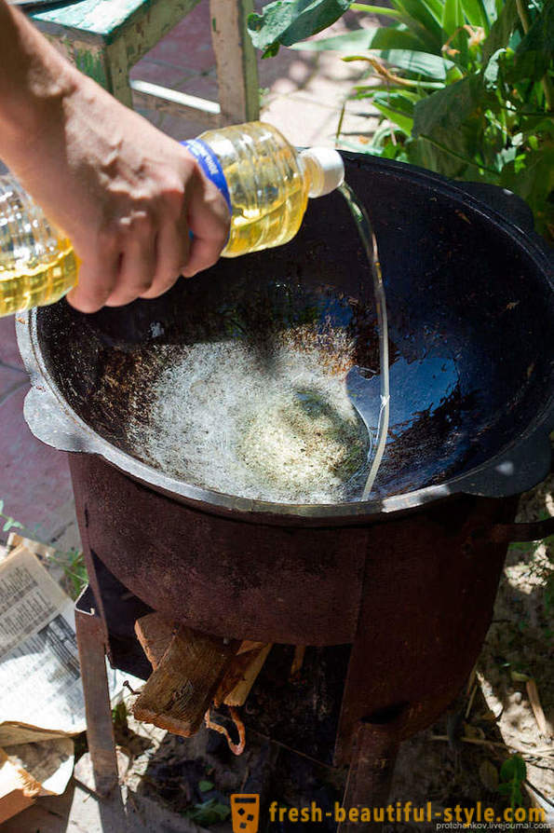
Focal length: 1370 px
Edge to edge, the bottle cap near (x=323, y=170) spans 3.4cm.
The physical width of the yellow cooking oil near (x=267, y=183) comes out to 8.6cm.
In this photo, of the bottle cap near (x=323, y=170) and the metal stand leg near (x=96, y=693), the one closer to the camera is the bottle cap.
